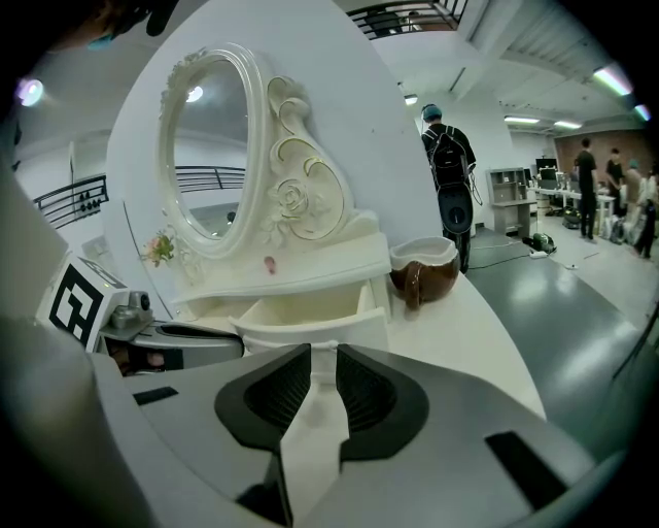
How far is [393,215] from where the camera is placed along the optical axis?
9.70 inches

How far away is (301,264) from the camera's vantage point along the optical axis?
8.58 inches

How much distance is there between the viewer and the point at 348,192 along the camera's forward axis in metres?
0.229

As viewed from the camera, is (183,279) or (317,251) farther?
(183,279)

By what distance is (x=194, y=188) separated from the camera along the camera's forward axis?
119.44 inches

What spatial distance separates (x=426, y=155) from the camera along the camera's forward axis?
0.198 meters

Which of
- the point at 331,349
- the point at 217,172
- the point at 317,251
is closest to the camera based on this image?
the point at 331,349

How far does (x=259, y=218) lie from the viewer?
29.3cm

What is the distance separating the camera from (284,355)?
0.086 meters

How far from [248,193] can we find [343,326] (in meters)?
0.293

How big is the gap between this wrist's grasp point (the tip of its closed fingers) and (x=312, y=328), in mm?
15

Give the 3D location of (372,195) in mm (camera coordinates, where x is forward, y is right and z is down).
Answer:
(245, 77, -124)

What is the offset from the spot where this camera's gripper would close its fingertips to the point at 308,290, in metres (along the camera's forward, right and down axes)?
(0.046, -0.012, -0.031)

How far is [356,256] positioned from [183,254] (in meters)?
0.626

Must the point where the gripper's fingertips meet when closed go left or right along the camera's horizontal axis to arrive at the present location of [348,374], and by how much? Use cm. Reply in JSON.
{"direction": "right", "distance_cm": 2.0}

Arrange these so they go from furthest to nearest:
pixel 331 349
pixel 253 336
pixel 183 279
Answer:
pixel 183 279, pixel 253 336, pixel 331 349

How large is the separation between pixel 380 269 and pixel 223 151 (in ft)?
16.032

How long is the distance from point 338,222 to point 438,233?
0.594ft

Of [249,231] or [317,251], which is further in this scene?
[249,231]

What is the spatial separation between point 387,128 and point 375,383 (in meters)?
0.327

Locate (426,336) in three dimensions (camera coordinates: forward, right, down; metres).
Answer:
(0.144, 0.108, 0.074)

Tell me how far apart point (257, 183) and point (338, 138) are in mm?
164

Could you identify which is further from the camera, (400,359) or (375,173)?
(375,173)

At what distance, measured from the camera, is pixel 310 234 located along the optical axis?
27.4 centimetres

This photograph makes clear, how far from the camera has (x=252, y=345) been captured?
0.460ft

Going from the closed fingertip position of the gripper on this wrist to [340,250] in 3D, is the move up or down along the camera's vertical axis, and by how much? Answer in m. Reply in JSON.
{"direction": "up", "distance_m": 0.079}

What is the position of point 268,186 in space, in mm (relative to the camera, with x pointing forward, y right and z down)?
(260, -110, -153)
